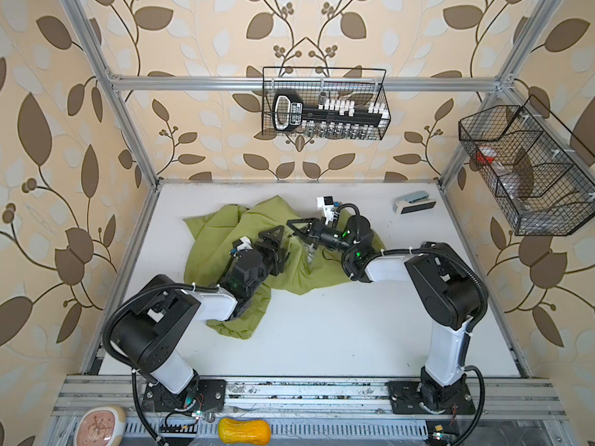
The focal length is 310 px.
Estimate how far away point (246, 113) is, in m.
1.019
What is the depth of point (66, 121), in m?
0.784
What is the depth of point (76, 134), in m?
0.819
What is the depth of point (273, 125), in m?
0.886
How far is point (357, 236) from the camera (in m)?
0.731
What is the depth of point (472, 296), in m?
0.523
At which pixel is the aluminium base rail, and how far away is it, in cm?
(128, 395), 76.6 cm
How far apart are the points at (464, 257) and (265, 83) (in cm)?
85.5
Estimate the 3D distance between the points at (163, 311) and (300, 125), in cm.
61.0
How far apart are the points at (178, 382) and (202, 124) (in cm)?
79.5
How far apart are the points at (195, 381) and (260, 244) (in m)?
0.344
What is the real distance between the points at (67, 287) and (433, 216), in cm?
118.0
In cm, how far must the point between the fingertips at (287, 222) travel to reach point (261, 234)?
8.9
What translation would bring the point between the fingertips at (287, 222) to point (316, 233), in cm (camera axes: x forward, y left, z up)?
-7.4, -7.3, -2.5
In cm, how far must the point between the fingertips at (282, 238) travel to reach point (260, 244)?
10.8
